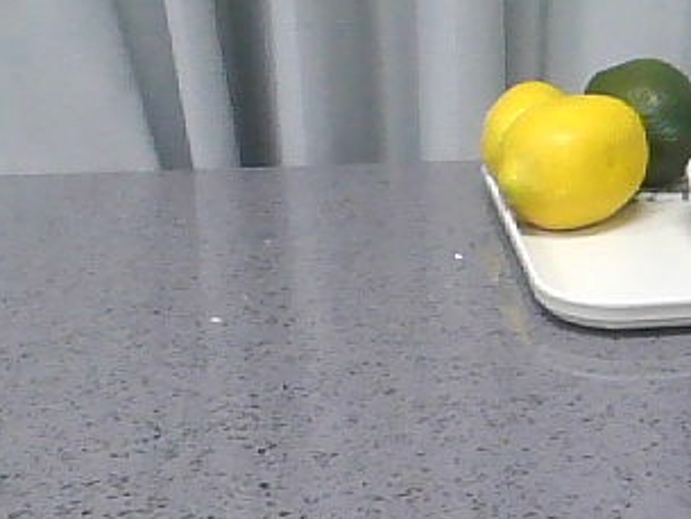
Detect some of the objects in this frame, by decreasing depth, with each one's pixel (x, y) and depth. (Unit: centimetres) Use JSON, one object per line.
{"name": "yellow lemon", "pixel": [517, 98], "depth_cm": 59.6}
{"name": "yellow lemon", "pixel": [567, 162], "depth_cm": 51.3}

